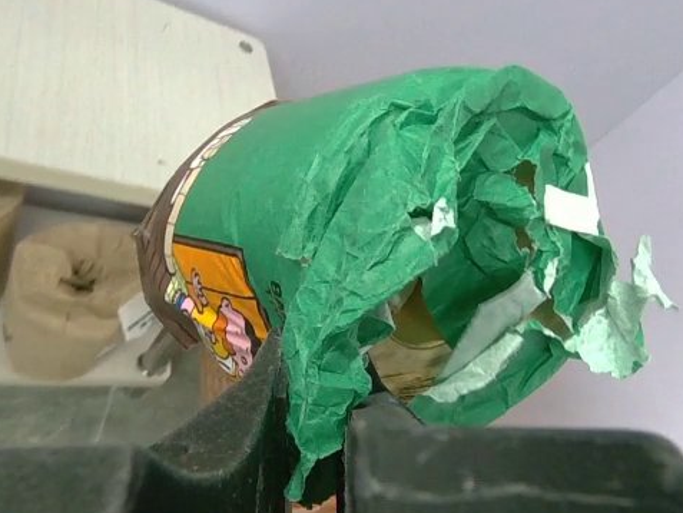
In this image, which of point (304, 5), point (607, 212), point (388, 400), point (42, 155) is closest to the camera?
point (388, 400)

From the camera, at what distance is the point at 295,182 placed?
0.374 ft

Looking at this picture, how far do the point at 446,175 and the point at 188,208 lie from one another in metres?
0.089

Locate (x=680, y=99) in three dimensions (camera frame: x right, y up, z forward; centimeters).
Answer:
(35.1, 16.2, 58.1)

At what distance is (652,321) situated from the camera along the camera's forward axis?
1.841 feet

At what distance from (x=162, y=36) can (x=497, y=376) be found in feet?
1.245

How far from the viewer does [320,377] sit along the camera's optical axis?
0.096 meters

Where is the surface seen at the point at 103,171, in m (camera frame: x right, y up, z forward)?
(-0.137, 0.049, 0.327)

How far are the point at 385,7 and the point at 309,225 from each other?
0.439 m

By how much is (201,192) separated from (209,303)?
31mm

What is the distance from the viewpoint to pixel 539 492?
31 mm

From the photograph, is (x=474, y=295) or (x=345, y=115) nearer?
(x=345, y=115)

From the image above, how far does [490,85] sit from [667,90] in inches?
23.25

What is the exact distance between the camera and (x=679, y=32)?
54.4 centimetres

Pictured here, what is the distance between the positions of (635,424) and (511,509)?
61.7cm

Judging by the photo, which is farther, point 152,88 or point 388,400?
point 152,88

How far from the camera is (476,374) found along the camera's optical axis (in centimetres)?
13.8

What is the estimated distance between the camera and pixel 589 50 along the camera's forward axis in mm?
551

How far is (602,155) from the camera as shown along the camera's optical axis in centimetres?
64.6

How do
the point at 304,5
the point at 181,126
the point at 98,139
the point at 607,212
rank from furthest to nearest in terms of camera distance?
the point at 607,212, the point at 304,5, the point at 181,126, the point at 98,139

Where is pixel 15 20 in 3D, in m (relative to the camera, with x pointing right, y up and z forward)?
(-0.203, 0.146, 0.352)

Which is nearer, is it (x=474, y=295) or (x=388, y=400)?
(x=388, y=400)

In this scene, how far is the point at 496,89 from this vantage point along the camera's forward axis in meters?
0.116
